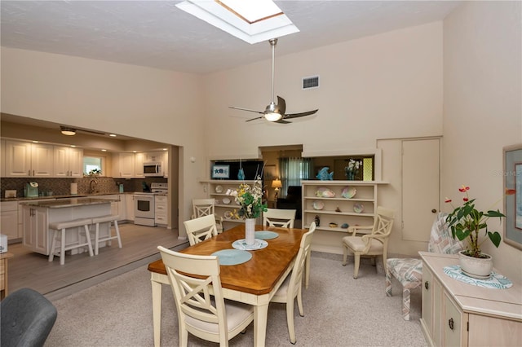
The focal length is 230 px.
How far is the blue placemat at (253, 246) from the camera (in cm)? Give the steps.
Edges: (231, 244), (268, 244)
True size ≈ 37.6 cm
Size in the image = 268 - 231 = 37 px
Depth = focal length · true size / size in the image = 230 · 37.6 / 37 = 233.7 cm
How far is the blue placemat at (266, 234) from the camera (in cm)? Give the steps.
Edges: (254, 235), (278, 235)
True size ≈ 28.6 cm
Size in the image = 278 - 254 = 24 px
Depth = focal length · true size / size in the image = 230 · 28.6 / 24 = 274.1 cm
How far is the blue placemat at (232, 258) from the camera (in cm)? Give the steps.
Edges: (212, 255), (252, 255)
True size ≈ 34.8 cm
Size in the image = 252 - 212 = 40 px
Depth = focal length · true size / size in the image = 230 · 34.8 / 40 = 200.1 cm
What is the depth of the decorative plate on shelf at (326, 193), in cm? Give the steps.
Edges: (315, 192), (335, 194)
True size ≈ 36.1 cm
Size in the image = √((335 - 315)² + (194 - 192)²) = 20 px
Depth = focal length · true size / size in the image = 230 · 36.1 / 20 = 415.1 cm
